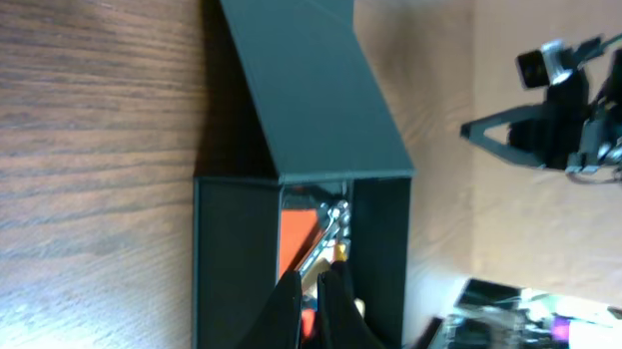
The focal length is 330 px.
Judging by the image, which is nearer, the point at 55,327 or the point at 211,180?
the point at 55,327

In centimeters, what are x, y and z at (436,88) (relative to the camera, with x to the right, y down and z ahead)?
(24.6, -16.9, 63.1)

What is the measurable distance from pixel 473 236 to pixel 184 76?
0.94m

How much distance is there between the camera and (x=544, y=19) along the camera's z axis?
76.0cm

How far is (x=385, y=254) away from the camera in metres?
0.35

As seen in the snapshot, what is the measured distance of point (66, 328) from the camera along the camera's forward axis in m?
0.17

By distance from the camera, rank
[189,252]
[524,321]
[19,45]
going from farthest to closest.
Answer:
[524,321]
[189,252]
[19,45]

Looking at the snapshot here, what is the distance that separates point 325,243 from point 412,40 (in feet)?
1.30

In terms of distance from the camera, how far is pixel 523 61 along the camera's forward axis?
0.35 metres

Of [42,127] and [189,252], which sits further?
[189,252]

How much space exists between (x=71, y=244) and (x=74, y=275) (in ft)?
0.06

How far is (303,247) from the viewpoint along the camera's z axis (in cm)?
27.4

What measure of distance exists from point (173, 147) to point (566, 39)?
35.95 inches

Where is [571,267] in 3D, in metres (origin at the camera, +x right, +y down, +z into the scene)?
(0.657, 0.236, 0.808)

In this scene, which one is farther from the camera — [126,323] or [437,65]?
[437,65]

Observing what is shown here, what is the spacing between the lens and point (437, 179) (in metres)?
0.66

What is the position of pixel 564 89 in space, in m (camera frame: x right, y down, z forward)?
(0.256, -0.086, 0.323)

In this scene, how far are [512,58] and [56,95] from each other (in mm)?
941

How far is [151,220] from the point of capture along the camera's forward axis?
204 millimetres

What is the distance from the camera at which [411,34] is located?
52.0 cm

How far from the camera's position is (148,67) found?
0.20 meters

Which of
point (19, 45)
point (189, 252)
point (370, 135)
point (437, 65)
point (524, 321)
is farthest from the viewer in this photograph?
point (524, 321)

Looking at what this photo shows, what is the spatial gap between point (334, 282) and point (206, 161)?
17.5 centimetres
